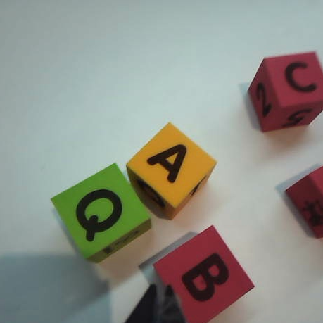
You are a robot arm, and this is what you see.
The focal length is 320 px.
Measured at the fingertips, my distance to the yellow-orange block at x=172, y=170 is 149 mm.
